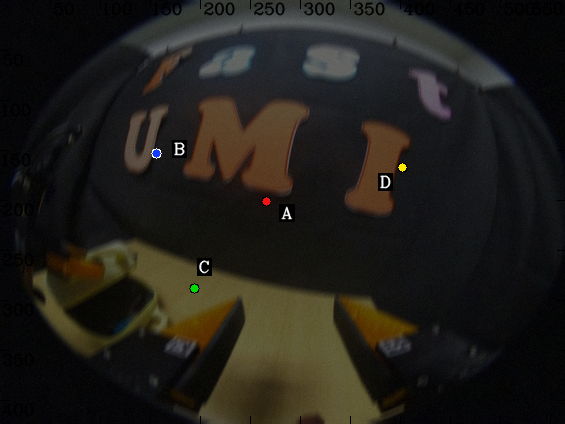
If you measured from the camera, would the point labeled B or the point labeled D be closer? point labeled D
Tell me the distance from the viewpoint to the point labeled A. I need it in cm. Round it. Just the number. 53
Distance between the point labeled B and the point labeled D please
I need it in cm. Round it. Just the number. 80
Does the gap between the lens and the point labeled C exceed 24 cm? yep
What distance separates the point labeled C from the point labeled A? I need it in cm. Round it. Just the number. 39
